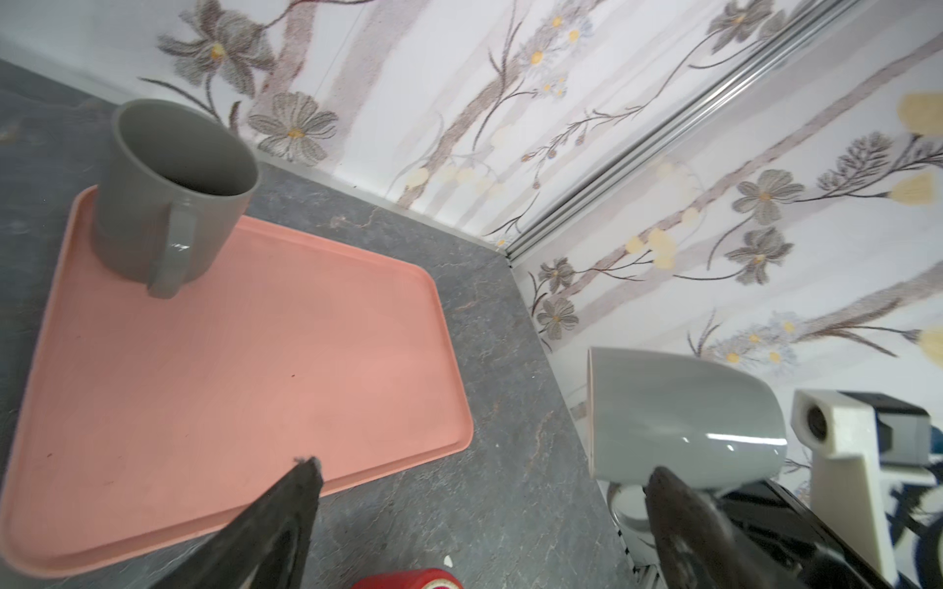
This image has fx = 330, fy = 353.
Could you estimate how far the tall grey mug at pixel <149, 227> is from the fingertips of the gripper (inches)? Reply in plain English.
Looks like 10.9 inches.
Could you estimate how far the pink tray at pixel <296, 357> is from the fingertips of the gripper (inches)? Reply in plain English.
Looks like 11.8 inches.
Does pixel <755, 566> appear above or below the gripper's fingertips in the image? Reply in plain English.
In the image, pixel <755, 566> is below the gripper's fingertips.
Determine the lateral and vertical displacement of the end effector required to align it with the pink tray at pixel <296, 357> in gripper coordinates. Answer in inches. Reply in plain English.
Move 7.2 inches left and 4.5 inches down.
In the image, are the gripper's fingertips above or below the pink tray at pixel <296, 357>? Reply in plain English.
In the image, the gripper's fingertips are below the pink tray at pixel <296, 357>.
